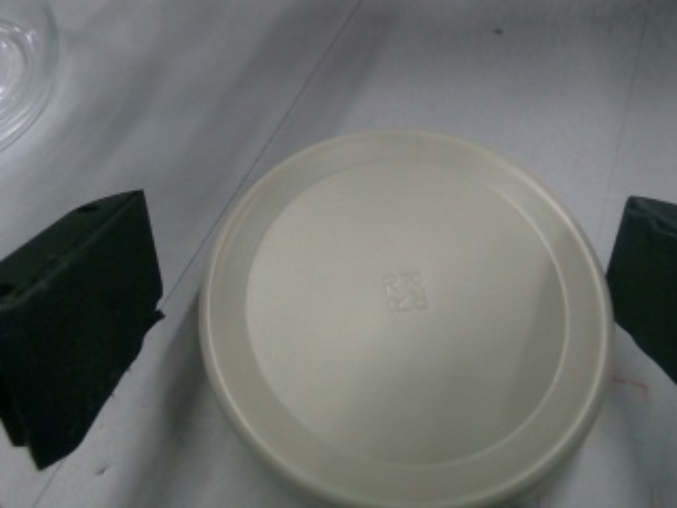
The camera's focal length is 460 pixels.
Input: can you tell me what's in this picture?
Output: a round cream lid or plate with a small square mark in its middle sits on a pale surface between two dark gripper jaws, with part of a clear round object at the top left.
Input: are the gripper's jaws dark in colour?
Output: yes, both jaws are a very dark, nearly black colour.
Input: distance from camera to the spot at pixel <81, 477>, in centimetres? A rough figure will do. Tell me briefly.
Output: The spot at pixel <81, 477> sits 9 cm from the camera.
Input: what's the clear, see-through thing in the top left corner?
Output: part of a clear round dish or container
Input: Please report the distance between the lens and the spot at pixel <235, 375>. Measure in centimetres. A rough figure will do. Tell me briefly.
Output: The depth of the spot at pixel <235, 375> is 8 cm.
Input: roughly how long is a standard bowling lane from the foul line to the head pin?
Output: it's about 60 feet, or a little over 18 metres.
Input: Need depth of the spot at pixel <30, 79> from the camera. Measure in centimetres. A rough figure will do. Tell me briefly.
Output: In this image, the depth of the spot at pixel <30, 79> is roughly 14 cm.
